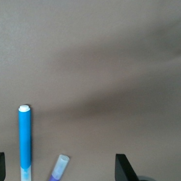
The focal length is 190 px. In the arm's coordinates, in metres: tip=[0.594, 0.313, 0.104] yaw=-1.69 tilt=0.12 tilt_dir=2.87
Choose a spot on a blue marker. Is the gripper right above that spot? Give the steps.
Blue marker: pixel (25, 145)
Going straight down, the gripper lands at: (67, 112)
Error right in the image: about -0.063 m
Error up in the image: about -0.047 m
Image right, in the arm's axes = (cos(yaw), sin(yaw)) = (cos(-1.69), sin(-1.69)) = (-0.119, -0.993)
Image up, in the arm's axes = (-sin(yaw), cos(yaw)) = (0.993, -0.119)
Move = error right * image right + error up * image up = -0.063 * (-0.119, -0.993) + (-0.047) * (0.993, -0.119) = (-0.039, 0.068) m
New position = tip + move = (0.594, 0.313) + (-0.039, 0.068) = (0.555, 0.381) m
Length of the move = sqrt((-0.039)^2 + 0.068^2) = 0.078 m
Lined up (within 0.02 m)? 0.078 >= 0.02, so no
